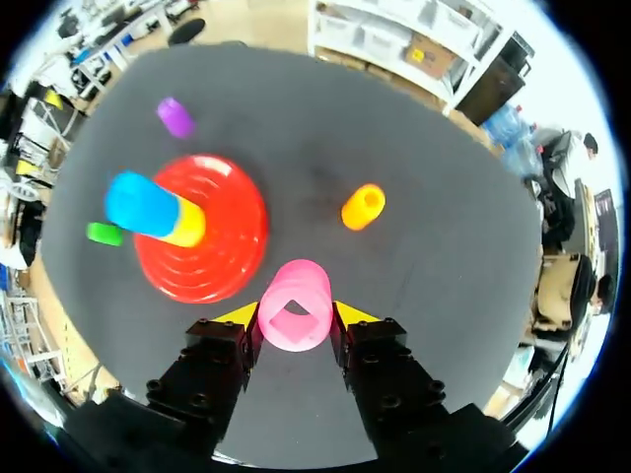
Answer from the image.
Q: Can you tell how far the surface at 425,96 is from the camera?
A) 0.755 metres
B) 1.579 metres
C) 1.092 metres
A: C) 1.092 metres
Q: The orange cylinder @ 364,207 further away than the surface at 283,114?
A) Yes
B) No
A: B) No
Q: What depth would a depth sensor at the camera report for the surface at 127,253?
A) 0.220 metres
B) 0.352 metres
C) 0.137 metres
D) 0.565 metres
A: A) 0.220 metres
